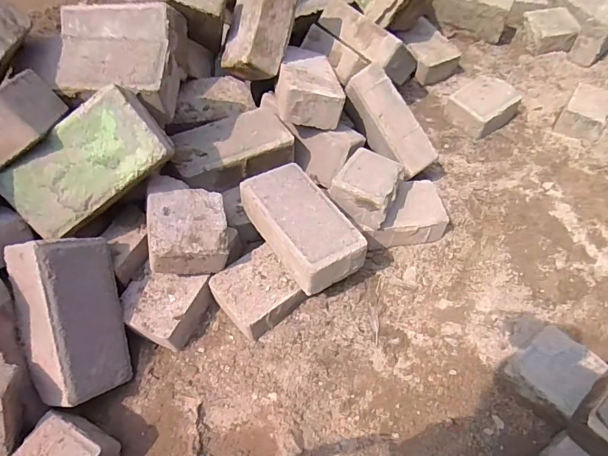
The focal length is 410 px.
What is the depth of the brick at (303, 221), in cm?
64.0
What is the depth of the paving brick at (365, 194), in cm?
68.5
